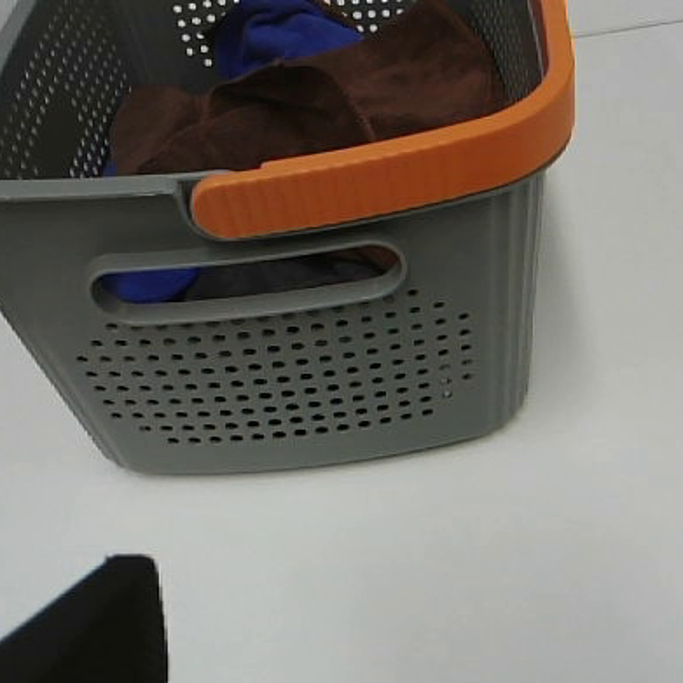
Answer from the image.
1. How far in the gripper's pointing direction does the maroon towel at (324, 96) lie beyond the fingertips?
42.3 centimetres
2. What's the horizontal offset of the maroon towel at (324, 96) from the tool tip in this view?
5.0 centimetres left
